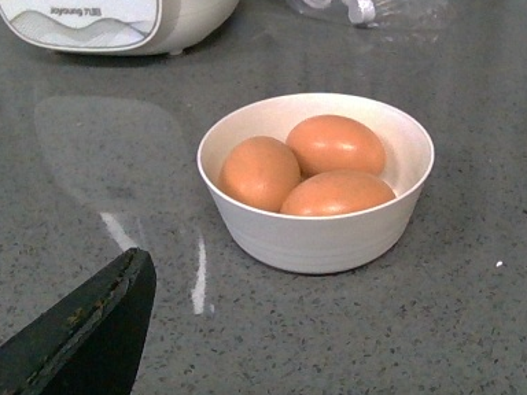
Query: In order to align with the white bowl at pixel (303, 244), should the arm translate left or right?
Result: left
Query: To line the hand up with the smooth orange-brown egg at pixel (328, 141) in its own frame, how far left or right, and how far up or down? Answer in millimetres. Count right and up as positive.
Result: (-5, -80)
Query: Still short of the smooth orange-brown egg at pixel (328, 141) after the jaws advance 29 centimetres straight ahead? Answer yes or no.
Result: no
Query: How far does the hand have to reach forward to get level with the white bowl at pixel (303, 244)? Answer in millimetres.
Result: 111
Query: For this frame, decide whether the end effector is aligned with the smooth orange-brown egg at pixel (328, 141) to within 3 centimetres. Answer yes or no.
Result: no
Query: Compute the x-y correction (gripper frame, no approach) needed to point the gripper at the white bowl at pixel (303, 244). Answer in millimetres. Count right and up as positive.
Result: (-17, -91)
